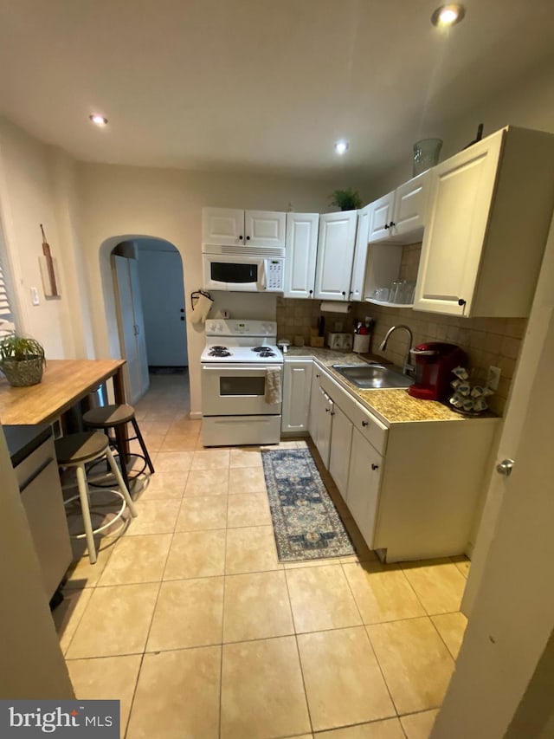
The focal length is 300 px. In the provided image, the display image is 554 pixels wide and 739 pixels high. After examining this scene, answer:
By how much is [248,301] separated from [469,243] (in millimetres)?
2223

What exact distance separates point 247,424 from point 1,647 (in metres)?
2.29

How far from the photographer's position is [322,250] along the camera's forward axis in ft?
9.40

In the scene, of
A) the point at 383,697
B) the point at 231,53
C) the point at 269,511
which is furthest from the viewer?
the point at 269,511

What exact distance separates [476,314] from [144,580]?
2166mm

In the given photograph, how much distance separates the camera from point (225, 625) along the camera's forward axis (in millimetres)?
1410

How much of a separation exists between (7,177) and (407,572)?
12.0 feet

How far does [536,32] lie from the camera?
1.23 meters

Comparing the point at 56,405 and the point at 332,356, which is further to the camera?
the point at 332,356

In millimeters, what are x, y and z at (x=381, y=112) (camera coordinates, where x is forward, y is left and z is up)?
(1844, -643, 1585)

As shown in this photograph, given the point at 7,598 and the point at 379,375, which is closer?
the point at 7,598

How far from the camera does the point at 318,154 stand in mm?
2482

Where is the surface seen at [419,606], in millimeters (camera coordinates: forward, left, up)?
(1523, -726, -1209)

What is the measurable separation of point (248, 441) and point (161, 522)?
110 centimetres

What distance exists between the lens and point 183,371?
5426mm

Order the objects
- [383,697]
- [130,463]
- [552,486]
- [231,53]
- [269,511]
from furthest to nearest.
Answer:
1. [130,463]
2. [269,511]
3. [231,53]
4. [383,697]
5. [552,486]

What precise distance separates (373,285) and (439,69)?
1305 mm

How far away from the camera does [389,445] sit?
153cm

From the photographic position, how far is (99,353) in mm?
3248

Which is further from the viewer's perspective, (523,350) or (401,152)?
(401,152)

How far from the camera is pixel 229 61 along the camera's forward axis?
58.2 inches

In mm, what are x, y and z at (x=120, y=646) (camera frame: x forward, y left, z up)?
(1315, 687, -1219)

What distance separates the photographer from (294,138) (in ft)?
7.30
